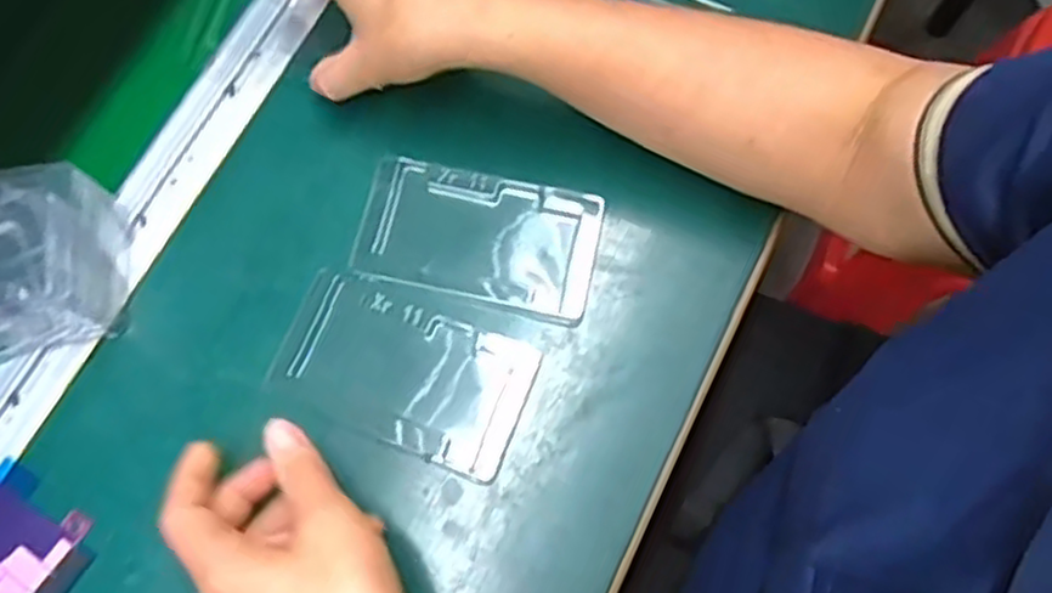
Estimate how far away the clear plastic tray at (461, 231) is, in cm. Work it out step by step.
Edge pixels: (363, 214), (594, 263)
True size ≈ 12.9 cm
Apparent size = sqrt((594 - 363)^2 + (263 - 214)^2) = 236 px
Focal length ≈ 850 px
Distance = focal length * true size / apparent size = 850 * 12.9 / 236 = 46.5 cm
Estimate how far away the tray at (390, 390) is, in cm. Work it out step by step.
Edge pixels: (298, 313), (522, 411)
True size ≈ 12.7 cm
Apparent size = sqrt((522 - 298)^2 + (411 - 313)^2) = 244 px
Distance = focal length * true size / apparent size = 850 * 12.7 / 244 = 44.2 cm
